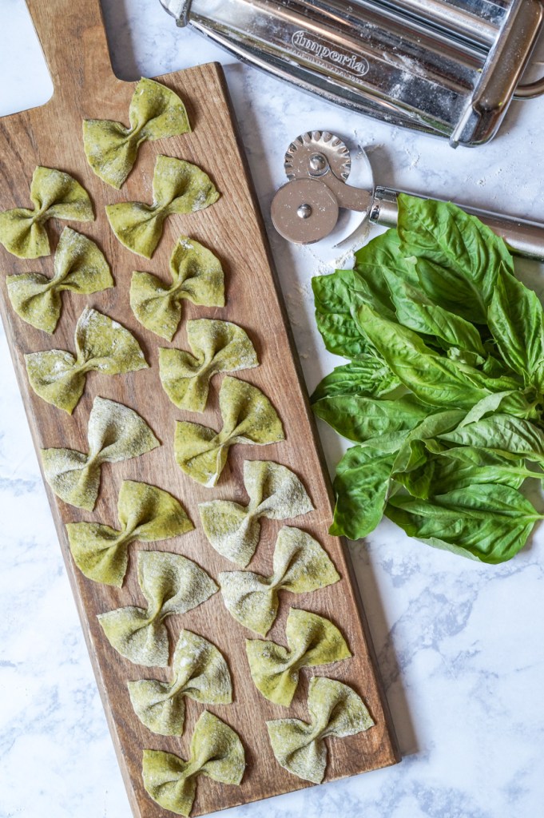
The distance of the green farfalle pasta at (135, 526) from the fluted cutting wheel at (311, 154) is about 224 millimetres.
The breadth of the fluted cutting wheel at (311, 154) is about 35 millimetres.
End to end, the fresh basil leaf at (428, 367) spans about 86 millimetres.
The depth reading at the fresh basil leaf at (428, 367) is 565 millimetres.
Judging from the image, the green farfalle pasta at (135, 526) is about 64 millimetres long.
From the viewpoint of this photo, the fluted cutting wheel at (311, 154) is 607 millimetres away.
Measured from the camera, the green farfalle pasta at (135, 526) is 600 millimetres away.
